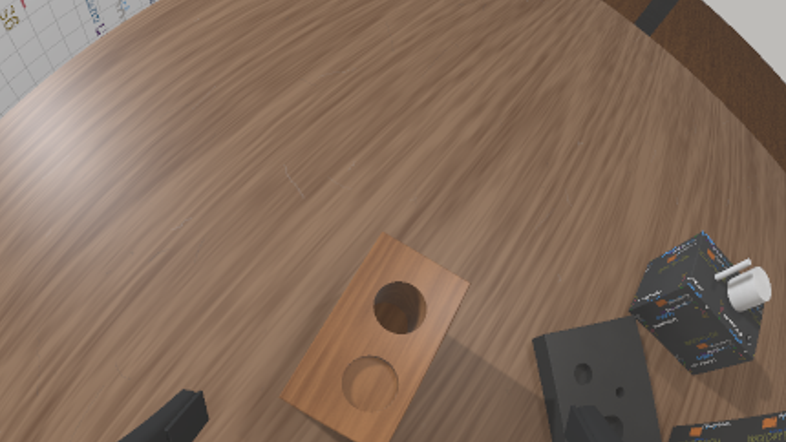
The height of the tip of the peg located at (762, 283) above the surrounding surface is 0.9 inches.
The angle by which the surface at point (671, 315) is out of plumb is 0 degrees.
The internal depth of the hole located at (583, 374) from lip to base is 0.2 inches.
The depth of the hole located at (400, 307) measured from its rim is 1.3 inches.
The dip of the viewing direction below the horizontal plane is 62 degrees.
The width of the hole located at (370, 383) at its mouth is 0.9 inches.
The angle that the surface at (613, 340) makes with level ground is 0 degrees.
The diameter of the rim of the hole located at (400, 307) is 0.9 inches.
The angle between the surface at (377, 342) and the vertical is 90 degrees.
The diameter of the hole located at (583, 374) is 0.6 inches.
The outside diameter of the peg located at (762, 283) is 1.0 inches.
